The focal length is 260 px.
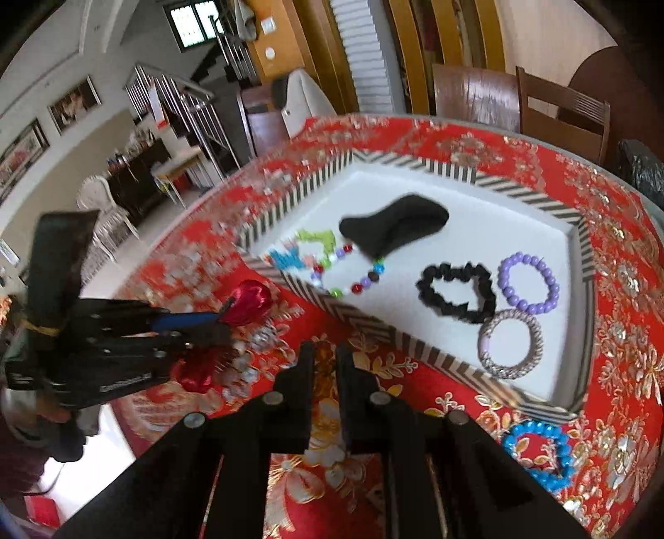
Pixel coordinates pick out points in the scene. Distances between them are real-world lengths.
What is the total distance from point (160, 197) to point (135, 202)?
1.246 feet

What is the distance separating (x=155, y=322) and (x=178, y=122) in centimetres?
312.5

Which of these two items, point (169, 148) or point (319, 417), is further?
point (169, 148)

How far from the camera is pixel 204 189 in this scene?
2605 mm

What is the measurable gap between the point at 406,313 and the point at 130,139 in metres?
4.445

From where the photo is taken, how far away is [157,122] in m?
2.171

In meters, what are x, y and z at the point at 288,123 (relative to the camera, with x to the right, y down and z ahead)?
(-0.138, -0.695, 0.936)

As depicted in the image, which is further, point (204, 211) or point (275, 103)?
point (275, 103)

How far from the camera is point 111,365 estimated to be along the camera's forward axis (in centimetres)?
9.9

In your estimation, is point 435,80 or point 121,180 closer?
point 435,80

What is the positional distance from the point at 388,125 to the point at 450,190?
0.319 meters

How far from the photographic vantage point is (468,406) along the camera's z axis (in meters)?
0.138

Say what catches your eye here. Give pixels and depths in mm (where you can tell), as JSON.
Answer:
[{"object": "grey woven bangle", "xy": [511, 344]}, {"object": "tray", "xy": [436, 168], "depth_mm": 272}, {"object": "purple bead bracelet", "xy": [527, 282]}, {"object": "black scrunchie", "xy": [457, 294], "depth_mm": 191}, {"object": "black pouch", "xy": [394, 228], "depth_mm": 216}, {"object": "blue bead bracelet", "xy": [540, 456]}]

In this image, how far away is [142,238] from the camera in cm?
235.2

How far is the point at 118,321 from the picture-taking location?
6.07 inches

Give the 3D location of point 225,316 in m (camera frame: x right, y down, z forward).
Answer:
(-0.076, 0.026, 0.193)

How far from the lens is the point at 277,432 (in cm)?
6.6

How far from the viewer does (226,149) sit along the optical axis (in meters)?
2.095
